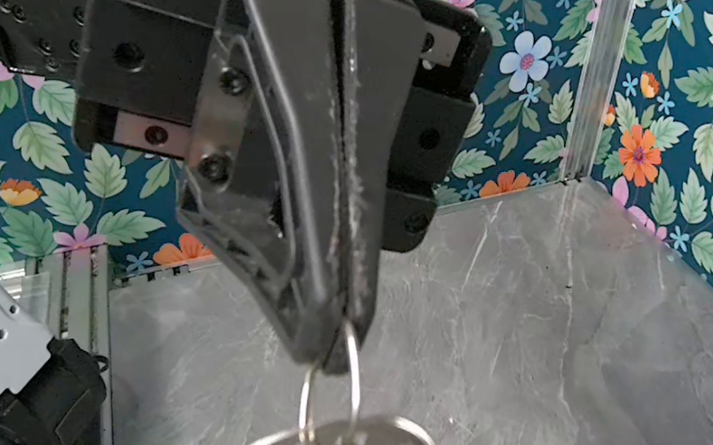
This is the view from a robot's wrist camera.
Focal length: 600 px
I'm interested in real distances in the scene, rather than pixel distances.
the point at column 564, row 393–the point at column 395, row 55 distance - 57.9 centimetres.
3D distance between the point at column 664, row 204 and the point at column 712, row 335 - 21.0 centimetres.
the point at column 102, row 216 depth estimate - 77.1 centimetres.
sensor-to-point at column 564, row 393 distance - 62.6 centimetres.
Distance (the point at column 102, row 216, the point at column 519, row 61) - 59.8 centimetres.
